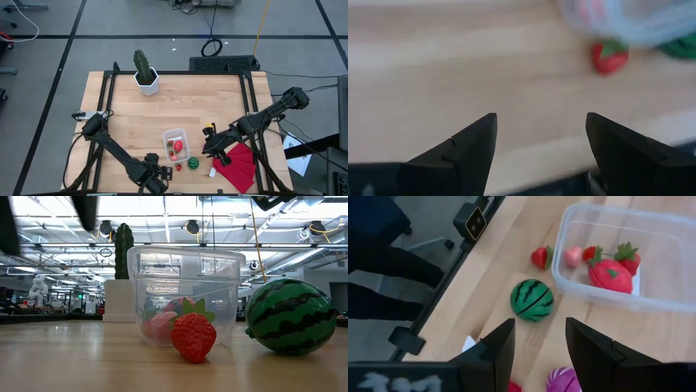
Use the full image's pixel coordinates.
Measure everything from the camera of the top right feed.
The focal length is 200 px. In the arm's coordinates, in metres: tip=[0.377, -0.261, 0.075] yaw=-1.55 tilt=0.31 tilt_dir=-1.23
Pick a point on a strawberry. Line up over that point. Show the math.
Strawberry: pixel (610, 57)
Where the gripper would land: (512, 90)
Error right in the picture ≈ 0.083 m
Error up in the picture ≈ 0.030 m
Picture right, in the arm's axes = (cos(yaw), sin(yaw)) = (cos(-1.55), sin(-1.55)) = (0.021, -1.000)
Picture up, in the arm's axes = (-sin(yaw), cos(yaw)) = (1.000, 0.021)
Move = error right × picture right + error up × picture up = 0.083 × (0.021, -1.000) + 0.030 × (1.000, 0.021) = (0.032, -0.082) m
Target = tip + move = (0.377, -0.261) + (0.032, -0.082) = (0.409, -0.343) m
Distance to move = √(0.032² + (-0.082)²) = 0.088 m
Already lined up (within 0.02 m)? 0.088 ≥ 0.02, so no
